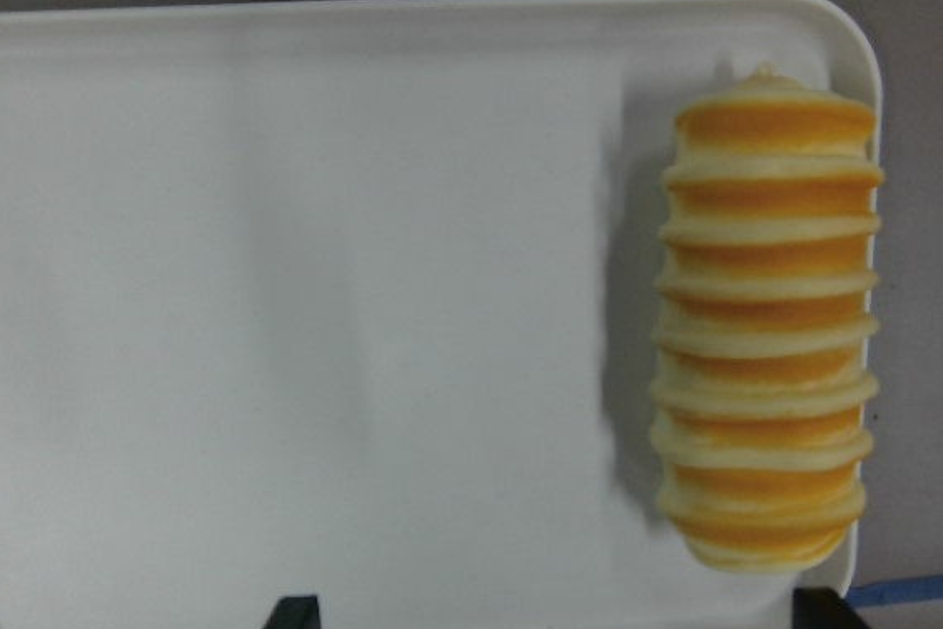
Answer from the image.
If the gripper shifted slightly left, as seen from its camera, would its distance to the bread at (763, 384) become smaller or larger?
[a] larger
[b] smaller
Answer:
a
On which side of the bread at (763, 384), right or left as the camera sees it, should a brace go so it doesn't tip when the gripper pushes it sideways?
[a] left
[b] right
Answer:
b
